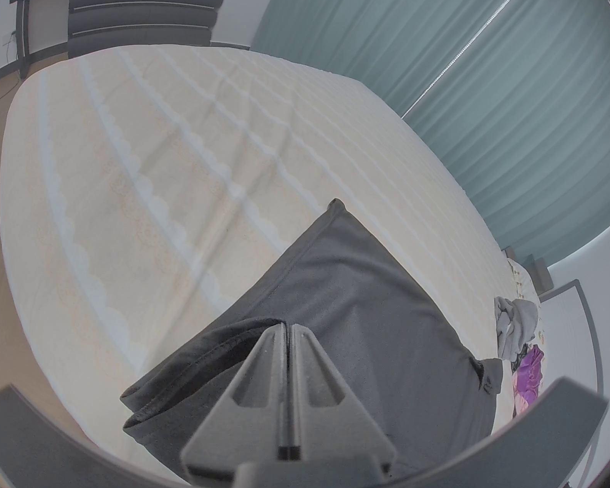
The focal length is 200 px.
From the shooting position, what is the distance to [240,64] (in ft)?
1.106

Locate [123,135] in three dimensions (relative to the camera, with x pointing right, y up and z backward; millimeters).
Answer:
(-192, 113, -142)

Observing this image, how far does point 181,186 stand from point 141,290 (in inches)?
3.94

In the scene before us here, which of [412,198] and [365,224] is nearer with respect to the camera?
[365,224]

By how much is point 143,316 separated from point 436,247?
466 mm

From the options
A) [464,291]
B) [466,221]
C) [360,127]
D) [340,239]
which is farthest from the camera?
[466,221]

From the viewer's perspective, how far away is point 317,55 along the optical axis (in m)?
1.189

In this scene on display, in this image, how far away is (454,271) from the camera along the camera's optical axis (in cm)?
38.1

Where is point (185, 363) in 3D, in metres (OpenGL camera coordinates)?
(-0.072, -0.076, -0.101)

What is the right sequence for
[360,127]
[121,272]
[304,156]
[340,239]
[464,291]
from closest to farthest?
[121,272] → [340,239] → [304,156] → [464,291] → [360,127]

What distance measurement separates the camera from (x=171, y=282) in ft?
0.423

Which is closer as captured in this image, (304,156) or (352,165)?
(304,156)

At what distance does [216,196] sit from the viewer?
0.177 m

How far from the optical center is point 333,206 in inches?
9.57

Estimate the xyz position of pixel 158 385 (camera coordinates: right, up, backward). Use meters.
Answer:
(-0.085, -0.088, -0.087)

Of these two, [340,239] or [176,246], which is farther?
[340,239]

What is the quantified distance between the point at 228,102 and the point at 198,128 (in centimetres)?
9.6

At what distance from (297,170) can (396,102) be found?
141.1cm

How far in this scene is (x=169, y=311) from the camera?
0.121 meters

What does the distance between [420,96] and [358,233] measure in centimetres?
143.3

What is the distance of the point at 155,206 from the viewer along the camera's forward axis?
5.57 inches

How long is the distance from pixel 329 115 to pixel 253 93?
0.185 m

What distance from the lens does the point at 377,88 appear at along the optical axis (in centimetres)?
113.9
